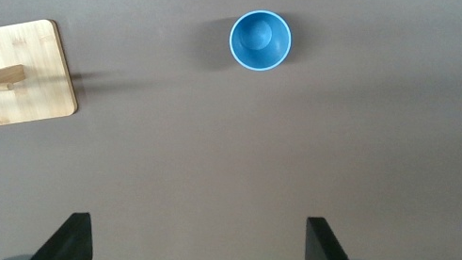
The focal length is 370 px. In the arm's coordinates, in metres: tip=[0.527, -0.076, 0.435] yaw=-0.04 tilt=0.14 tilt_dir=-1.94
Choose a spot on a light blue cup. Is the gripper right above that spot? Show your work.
Light blue cup: at (260, 36)
Where the gripper would land: (227, 78)
Offset right in the picture ≈ 0.051 m
Offset up in the picture ≈ 0.067 m
Picture right, in the arm's axes = (cos(yaw), sin(yaw)) = (cos(-0.04), sin(-0.04)) = (0.999, -0.040)
Picture up, in the arm's axes = (-sin(yaw), cos(yaw)) = (0.040, 0.999)
Move = offset right × picture right + offset up × picture up = 0.051 × (0.999, -0.040) + 0.067 × (0.040, 0.999) = (0.054, 0.065) m
Goal = tip + move = (0.527, -0.076) + (0.054, 0.065) = (0.581, -0.011) m
Length of the move = √(0.054² + 0.065²) = 0.085 m
Lined up (within 0.02 m)? 0.085 ≥ 0.02, so no
